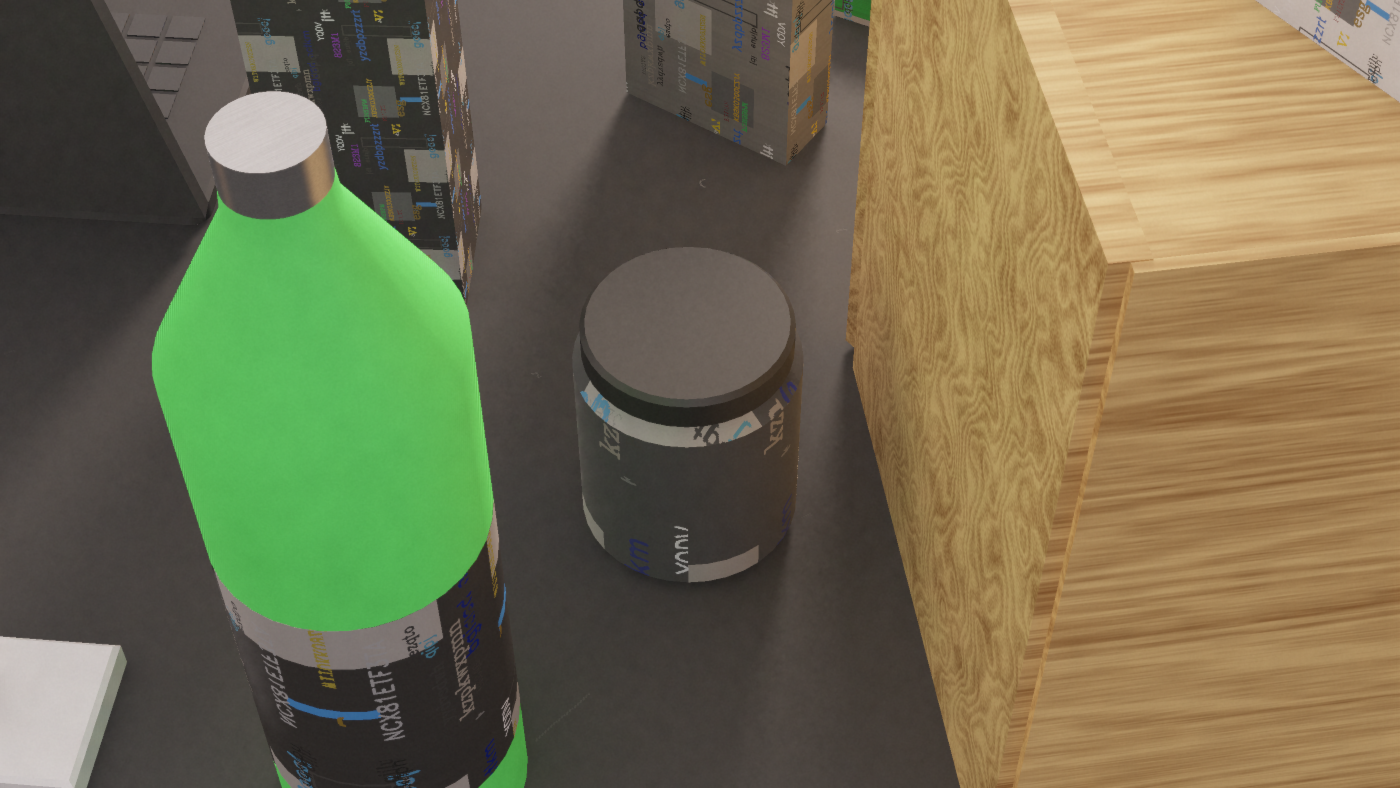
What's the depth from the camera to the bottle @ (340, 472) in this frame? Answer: 0.544 m
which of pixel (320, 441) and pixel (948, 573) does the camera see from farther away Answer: Pixel (948, 573)
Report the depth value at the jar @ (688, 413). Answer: 0.718 m
